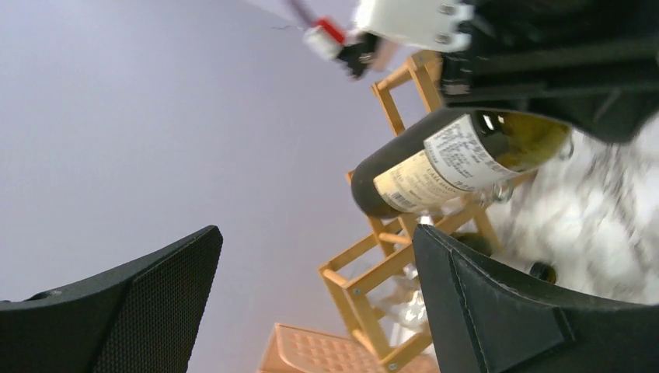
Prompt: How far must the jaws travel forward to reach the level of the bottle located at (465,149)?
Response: around 87 millimetres

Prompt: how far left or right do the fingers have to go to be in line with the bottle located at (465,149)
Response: right by 99 millimetres

